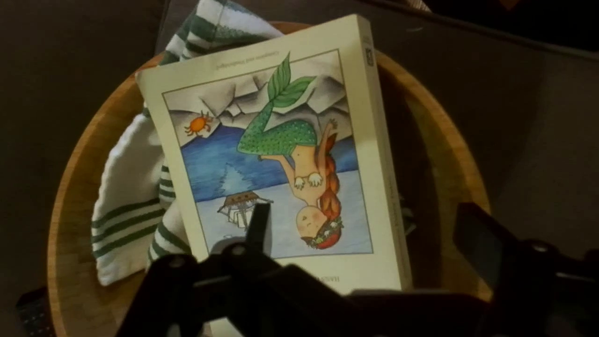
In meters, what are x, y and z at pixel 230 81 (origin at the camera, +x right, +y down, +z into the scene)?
(-0.041, -0.051, 0.198)

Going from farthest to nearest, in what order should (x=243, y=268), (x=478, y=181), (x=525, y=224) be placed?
(x=525, y=224)
(x=478, y=181)
(x=243, y=268)

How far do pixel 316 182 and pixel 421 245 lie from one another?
0.316 ft

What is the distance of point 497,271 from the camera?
12.7 centimetres

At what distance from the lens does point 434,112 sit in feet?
0.613

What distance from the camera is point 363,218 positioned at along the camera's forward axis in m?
0.188

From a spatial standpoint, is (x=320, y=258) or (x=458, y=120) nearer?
(x=320, y=258)

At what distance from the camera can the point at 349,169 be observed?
0.187 meters

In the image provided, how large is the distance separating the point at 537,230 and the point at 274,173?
23.9cm

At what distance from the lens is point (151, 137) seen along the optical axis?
0.247 metres

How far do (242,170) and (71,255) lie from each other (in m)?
0.146

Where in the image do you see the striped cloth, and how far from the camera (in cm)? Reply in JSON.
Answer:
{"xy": [133, 206], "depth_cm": 26.6}

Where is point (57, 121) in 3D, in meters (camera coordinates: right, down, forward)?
(-0.278, -0.055, 0.391)

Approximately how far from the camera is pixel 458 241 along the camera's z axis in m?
0.158

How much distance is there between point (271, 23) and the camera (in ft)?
0.708

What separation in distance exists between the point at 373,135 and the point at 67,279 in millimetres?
228

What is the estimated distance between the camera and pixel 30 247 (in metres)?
0.411

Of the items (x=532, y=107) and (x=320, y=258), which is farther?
(x=532, y=107)

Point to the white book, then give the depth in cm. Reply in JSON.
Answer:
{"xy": [257, 170], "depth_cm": 20.3}
